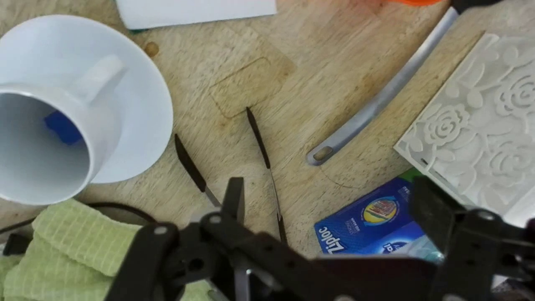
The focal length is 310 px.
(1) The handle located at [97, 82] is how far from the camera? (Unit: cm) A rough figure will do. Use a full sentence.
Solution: The handle located at [97, 82] lies at roughly 23 cm from the camera.
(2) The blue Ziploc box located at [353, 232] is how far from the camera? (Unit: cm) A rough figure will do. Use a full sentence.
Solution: The blue Ziploc box located at [353, 232] lies at roughly 36 cm from the camera.
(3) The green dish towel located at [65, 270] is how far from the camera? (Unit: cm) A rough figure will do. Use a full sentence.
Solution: The green dish towel located at [65, 270] lies at roughly 35 cm from the camera.
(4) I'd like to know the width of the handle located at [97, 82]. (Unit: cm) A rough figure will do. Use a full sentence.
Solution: The real width of the handle located at [97, 82] is roughly 2 cm.
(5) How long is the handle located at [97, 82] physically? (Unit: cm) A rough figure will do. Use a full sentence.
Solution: Physically, the handle located at [97, 82] is about 5 cm in length.
